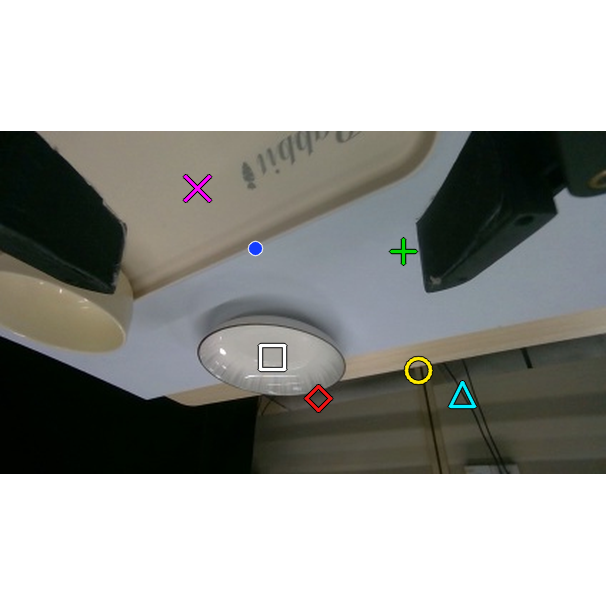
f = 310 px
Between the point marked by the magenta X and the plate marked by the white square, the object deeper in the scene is the plate marked by the white square.
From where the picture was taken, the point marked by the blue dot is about 28.1 cm away.
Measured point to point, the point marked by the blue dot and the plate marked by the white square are 18.6 cm apart.
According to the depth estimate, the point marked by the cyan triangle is 131.9 cm from the camera.
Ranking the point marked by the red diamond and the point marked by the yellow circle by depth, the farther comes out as the point marked by the red diamond.
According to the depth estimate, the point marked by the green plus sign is 27.1 cm from the camera.
